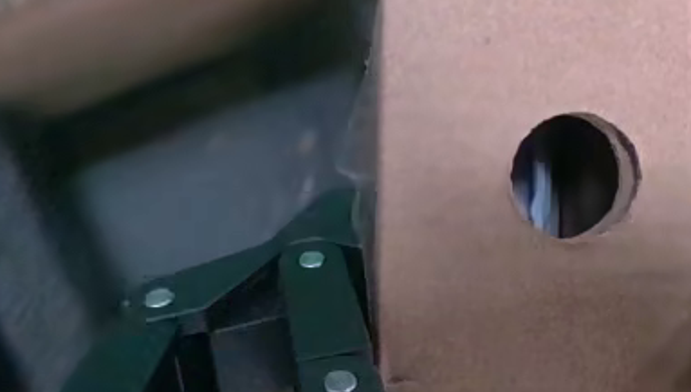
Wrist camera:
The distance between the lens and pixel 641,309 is 11.8 centimeters.
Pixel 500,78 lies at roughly 11.6 centimeters from the camera.
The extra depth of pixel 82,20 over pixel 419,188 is 28.2 centimeters.
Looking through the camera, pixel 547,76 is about 11.5 centimeters away.
